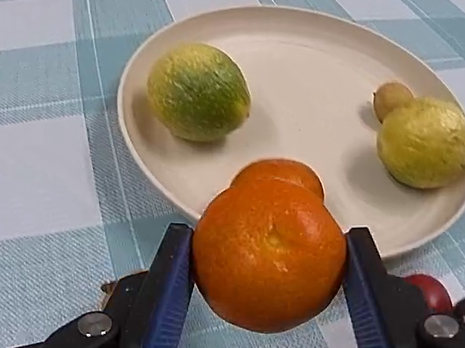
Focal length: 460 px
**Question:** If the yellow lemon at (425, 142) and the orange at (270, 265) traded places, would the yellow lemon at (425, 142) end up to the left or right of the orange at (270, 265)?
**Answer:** left

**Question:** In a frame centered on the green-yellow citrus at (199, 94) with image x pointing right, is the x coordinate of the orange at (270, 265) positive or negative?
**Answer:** positive

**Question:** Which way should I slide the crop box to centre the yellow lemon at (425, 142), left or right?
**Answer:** right

